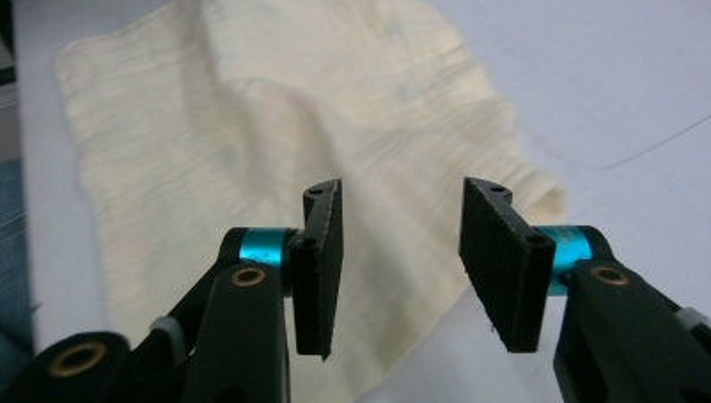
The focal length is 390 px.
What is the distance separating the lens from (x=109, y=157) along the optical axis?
0.222 meters

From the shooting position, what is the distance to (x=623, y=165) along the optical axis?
0.198 meters

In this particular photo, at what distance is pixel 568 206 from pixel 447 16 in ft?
0.523

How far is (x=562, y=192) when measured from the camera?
0.192 meters

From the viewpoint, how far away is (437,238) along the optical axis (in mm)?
184

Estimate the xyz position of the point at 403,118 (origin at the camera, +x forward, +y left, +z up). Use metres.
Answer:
(0.223, -0.028, 0.048)

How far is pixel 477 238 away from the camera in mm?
94

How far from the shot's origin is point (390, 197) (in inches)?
7.73

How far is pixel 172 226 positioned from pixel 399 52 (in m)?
0.173

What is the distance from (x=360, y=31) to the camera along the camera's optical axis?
10.40 inches

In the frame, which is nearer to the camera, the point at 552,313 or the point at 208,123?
the point at 552,313

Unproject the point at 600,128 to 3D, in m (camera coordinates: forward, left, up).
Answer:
(0.211, -0.137, 0.041)

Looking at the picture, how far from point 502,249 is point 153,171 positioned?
198 mm

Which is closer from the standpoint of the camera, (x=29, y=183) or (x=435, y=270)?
(x=435, y=270)

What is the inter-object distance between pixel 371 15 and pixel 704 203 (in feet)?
0.743

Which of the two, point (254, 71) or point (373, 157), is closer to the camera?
point (373, 157)

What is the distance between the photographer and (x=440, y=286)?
0.565 ft

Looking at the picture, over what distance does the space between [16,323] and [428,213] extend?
0.300 meters

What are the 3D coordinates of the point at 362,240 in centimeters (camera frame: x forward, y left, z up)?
(18.6, -0.4, -1.9)

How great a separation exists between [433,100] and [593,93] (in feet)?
0.312

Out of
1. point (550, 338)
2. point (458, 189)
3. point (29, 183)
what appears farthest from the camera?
point (29, 183)

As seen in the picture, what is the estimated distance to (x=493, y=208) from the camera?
85mm

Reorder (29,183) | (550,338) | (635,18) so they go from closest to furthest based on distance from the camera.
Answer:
(550,338) → (29,183) → (635,18)
